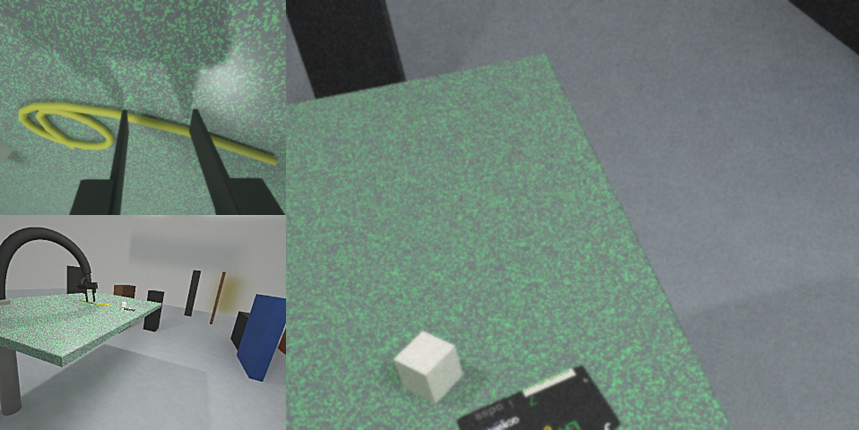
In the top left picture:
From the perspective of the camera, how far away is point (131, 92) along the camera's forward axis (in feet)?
0.412

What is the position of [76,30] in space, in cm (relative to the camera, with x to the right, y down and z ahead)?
(-4.1, -4.7, 10.4)

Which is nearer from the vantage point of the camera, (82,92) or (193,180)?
(82,92)

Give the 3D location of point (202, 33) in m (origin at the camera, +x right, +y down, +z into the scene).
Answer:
(0.033, -0.041, 0.094)

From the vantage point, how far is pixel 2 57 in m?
0.125

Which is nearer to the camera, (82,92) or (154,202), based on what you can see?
(82,92)

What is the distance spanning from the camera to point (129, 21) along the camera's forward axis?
96 millimetres

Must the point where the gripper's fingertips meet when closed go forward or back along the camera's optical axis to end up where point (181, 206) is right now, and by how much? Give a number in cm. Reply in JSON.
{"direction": "forward", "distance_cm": 10.1}

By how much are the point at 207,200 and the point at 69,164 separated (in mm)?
169

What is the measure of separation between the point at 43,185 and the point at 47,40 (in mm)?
224

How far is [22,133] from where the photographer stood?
17.9 cm

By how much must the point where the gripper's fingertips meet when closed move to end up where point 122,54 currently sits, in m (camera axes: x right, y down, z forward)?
(-0.025, -0.044, -0.013)

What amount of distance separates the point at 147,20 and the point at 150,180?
0.168 m

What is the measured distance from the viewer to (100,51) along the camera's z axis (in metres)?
0.110

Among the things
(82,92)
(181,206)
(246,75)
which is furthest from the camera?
(181,206)

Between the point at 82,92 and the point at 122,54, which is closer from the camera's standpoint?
the point at 122,54

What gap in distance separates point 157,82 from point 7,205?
1.330 feet

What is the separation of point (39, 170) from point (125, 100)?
0.581 feet

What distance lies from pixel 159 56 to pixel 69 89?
75mm

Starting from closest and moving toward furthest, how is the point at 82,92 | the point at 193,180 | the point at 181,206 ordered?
the point at 82,92, the point at 193,180, the point at 181,206

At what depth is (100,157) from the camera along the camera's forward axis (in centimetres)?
18.3

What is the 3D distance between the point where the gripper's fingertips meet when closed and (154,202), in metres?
0.157

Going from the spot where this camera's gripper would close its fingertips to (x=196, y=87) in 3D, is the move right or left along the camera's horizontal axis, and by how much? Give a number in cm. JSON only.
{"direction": "right", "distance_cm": 2.4}

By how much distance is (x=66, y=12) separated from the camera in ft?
0.324

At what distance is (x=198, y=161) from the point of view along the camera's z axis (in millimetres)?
162

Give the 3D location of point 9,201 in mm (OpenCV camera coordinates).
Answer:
(-249, 176, 318)

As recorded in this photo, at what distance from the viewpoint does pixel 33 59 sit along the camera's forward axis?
0.122 metres
